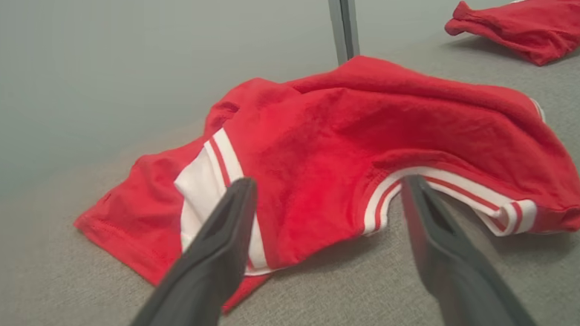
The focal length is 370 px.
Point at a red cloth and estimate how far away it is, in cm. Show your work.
Position in the image: (329, 133)
Opposite edges: (82, 230), (545, 124)
Size in pixels = √((545 − 82)² + (230 − 124)²) = 475 px
Actual size ≈ 32.5 cm
Depth = focal length × actual size ÷ size in pixels = 370 × 32.5 ÷ 475 = 25.3 cm
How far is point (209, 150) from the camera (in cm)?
22.8
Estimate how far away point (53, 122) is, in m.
0.618
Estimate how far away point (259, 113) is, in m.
0.251
